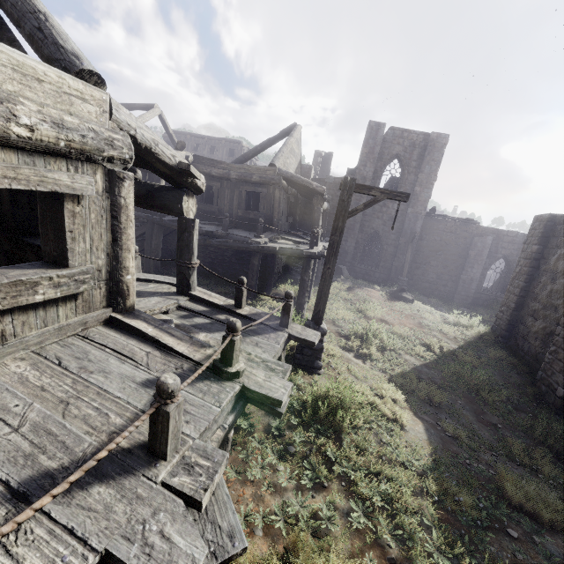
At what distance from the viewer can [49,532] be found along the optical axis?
1776 mm

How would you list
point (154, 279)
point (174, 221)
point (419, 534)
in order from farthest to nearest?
point (174, 221), point (154, 279), point (419, 534)

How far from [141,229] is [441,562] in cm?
1349

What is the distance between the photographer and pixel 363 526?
11.7 ft

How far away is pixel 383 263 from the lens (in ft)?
77.2

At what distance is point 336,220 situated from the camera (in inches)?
260

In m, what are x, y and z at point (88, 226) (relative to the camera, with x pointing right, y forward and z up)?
(-2.51, 3.65, 0.71)

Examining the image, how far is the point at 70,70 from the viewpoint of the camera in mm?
3090

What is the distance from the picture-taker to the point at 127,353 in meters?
3.69

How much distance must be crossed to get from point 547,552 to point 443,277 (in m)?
21.9

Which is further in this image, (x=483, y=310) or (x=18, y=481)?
(x=483, y=310)

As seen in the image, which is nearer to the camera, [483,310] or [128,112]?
[128,112]

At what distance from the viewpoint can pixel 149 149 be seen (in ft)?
14.0

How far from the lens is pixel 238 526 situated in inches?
94.3

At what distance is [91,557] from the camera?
1718mm

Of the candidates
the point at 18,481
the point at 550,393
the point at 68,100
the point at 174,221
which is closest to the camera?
the point at 18,481

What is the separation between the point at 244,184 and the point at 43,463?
13.0 meters

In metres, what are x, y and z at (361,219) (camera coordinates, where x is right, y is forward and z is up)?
(6.55, 23.17, 5.11)

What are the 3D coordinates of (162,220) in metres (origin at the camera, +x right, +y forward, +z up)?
(-5.01, 11.84, 2.57)

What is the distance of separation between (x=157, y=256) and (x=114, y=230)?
30.4 feet

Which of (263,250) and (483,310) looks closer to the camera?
(263,250)

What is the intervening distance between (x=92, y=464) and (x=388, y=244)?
78.8 feet

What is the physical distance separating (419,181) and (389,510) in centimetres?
2290
